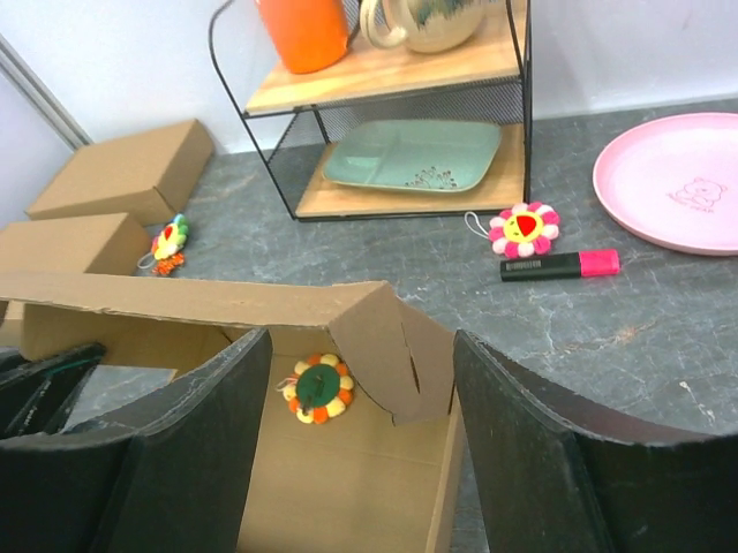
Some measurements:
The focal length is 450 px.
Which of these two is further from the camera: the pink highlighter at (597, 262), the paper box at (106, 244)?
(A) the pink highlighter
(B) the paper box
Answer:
B
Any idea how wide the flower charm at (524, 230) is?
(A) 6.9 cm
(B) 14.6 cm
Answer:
A
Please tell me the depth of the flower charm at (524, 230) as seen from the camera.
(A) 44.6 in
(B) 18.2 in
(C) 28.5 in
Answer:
B
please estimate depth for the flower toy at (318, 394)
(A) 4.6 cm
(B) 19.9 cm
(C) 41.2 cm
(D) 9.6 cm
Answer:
C
